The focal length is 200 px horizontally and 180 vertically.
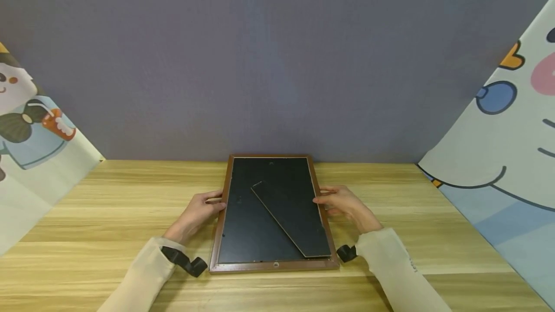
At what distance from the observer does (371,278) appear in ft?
1.261

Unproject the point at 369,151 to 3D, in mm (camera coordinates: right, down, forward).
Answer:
(283, -16, 610)

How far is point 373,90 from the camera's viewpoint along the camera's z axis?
0.450 m

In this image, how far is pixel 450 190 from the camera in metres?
0.552

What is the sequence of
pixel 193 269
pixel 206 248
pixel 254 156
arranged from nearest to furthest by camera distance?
pixel 193 269, pixel 206 248, pixel 254 156

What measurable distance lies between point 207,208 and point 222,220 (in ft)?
0.167

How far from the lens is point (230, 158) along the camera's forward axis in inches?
22.81

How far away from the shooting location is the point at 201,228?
1.468 ft

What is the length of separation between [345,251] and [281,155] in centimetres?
31.5

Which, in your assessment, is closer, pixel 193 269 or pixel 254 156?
pixel 193 269

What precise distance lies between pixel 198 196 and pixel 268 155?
0.237 m

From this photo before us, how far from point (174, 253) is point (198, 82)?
14.37 inches

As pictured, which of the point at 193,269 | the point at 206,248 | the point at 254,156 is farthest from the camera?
the point at 254,156

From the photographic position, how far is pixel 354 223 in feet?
1.291

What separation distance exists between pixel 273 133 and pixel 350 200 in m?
0.261

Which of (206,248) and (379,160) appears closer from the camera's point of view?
(206,248)

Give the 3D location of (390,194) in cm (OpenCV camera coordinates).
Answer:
(32.0, 11.9, 56.4)

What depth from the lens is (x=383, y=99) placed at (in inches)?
18.45

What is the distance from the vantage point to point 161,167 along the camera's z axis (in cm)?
60.3

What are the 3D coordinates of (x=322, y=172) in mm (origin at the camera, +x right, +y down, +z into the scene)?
(139, 54, 603)

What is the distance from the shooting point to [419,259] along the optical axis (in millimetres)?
412

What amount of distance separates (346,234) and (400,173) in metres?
0.320
